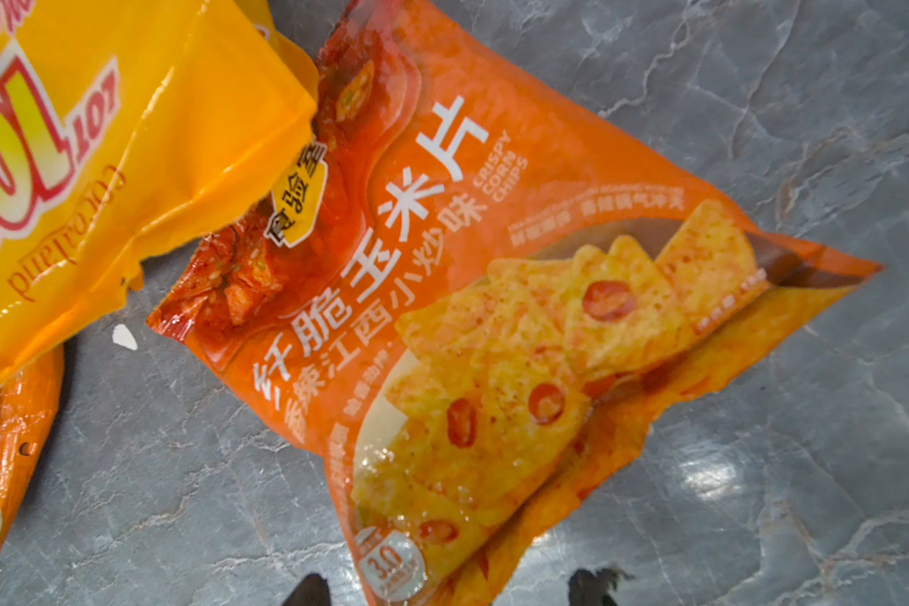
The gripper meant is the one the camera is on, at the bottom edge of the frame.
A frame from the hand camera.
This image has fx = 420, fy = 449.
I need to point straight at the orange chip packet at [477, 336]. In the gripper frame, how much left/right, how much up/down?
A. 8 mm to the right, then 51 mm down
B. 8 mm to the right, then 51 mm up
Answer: B
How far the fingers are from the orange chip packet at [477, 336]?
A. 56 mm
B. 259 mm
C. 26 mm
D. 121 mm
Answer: A
